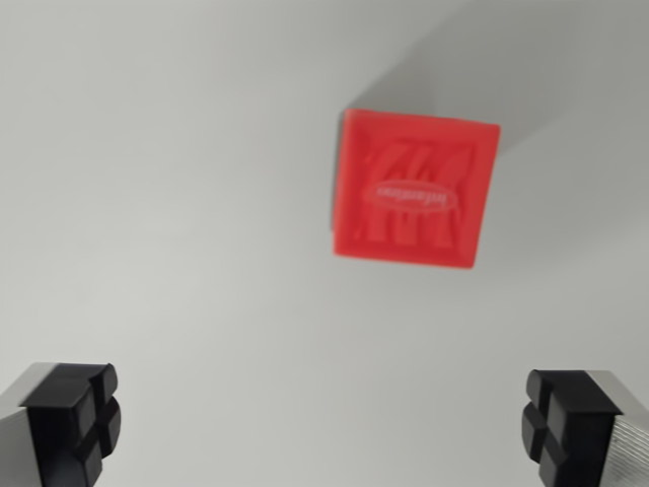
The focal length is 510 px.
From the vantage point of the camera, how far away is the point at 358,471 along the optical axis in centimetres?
35.0

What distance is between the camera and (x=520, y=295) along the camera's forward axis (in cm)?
31.4

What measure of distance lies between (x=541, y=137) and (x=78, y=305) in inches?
11.48

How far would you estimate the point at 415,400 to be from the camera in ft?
1.098

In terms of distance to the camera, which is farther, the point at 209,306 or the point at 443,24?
the point at 209,306

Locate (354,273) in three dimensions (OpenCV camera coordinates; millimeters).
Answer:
(13, 17, 311)

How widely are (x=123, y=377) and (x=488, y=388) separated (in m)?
0.235

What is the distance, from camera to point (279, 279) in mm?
313

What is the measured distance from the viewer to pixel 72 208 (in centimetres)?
30.2

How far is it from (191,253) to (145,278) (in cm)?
3.3

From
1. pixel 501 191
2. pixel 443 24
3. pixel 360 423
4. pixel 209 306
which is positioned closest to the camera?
pixel 443 24

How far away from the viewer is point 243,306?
31.8cm

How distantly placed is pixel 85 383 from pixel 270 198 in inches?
8.08

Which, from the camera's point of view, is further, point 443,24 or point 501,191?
point 501,191

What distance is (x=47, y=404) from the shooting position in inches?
3.70

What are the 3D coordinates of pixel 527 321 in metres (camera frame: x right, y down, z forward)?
(0.121, 0.047, 0.319)

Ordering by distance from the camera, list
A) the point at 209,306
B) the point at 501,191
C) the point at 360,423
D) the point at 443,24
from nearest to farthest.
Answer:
the point at 443,24, the point at 501,191, the point at 209,306, the point at 360,423

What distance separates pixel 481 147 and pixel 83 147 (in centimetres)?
22.2

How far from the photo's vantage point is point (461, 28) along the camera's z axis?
10.78 inches

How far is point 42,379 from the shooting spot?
4.07 inches

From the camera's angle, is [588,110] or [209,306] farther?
[209,306]

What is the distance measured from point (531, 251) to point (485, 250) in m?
0.027

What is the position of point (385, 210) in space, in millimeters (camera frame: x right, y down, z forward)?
(20, -13, 194)
